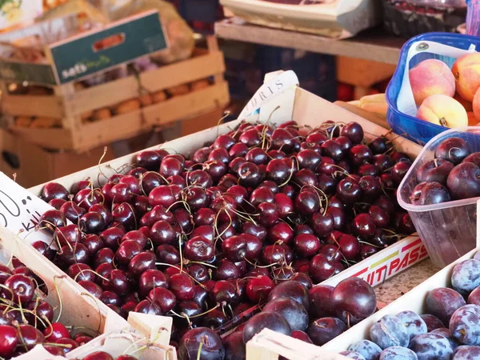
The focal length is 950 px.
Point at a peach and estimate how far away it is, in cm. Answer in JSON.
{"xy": [443, 111], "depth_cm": 105.2}
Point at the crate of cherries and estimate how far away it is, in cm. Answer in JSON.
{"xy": [231, 225], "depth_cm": 94.1}
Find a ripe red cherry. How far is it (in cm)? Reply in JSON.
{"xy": [20, 288], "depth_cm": 79.9}
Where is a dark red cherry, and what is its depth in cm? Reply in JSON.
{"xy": [150, 159], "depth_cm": 107.2}
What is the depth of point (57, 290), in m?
0.825
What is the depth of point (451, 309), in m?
0.796
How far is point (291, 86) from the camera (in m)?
1.173
